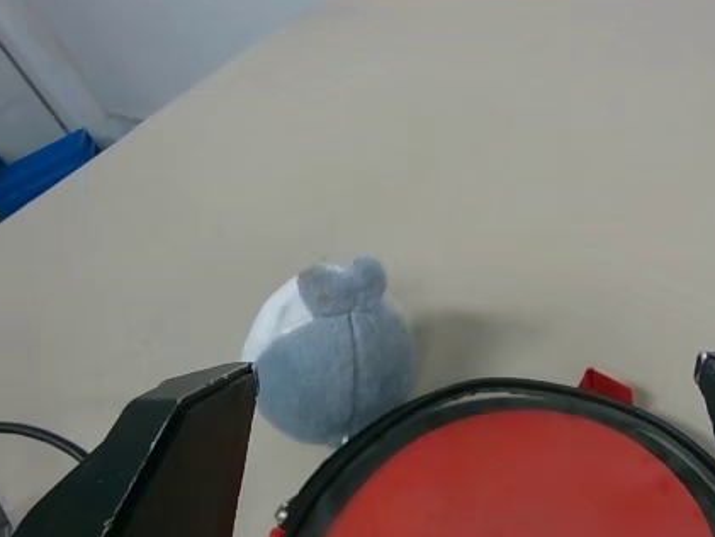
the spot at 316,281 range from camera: 0.276 m
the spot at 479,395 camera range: 0.262 m
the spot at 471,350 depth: 0.310 m
